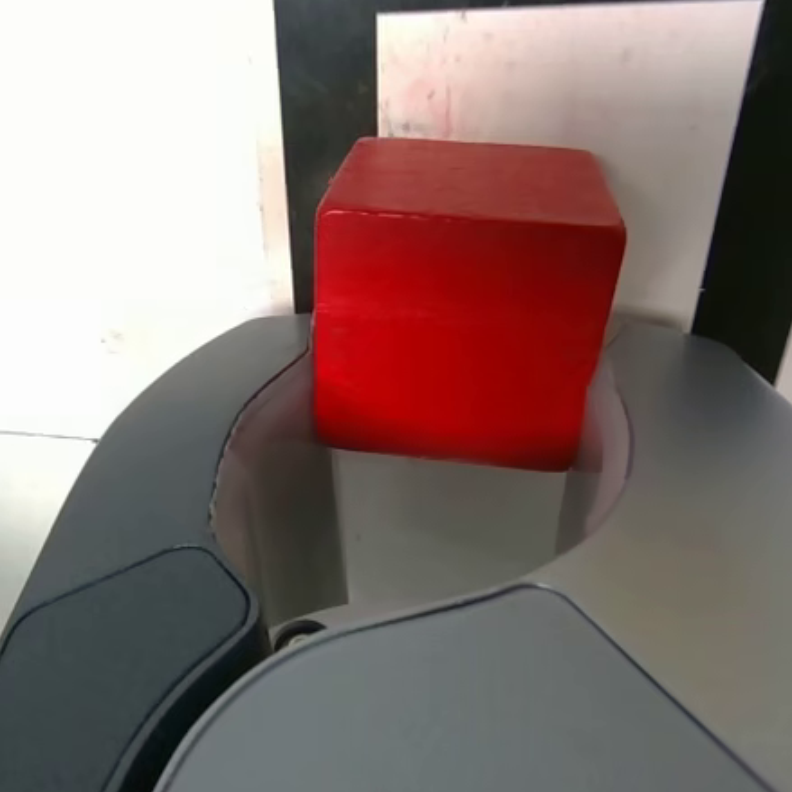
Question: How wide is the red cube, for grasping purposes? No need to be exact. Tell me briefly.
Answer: About 40 mm across.

